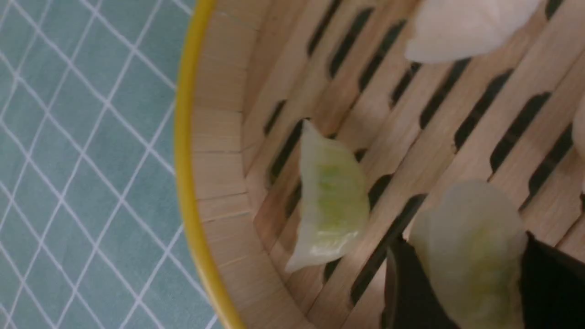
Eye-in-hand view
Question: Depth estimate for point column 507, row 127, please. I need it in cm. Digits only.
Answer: 16.5

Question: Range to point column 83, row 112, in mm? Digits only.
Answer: 325

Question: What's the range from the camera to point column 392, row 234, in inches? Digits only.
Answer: 7.1

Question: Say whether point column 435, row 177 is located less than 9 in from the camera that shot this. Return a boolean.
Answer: True

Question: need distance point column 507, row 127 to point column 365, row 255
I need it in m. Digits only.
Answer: 0.079

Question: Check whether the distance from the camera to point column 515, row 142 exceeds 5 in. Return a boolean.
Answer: True

